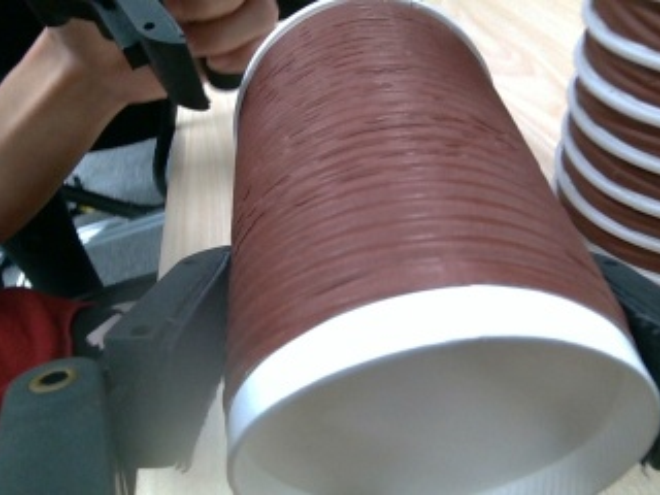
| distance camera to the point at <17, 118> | 10in. |
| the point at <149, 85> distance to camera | 10in. |
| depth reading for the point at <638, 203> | 5in. |
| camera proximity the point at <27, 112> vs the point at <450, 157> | The point at <450, 157>. |
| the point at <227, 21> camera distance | 8in. |
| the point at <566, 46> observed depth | 12in. |
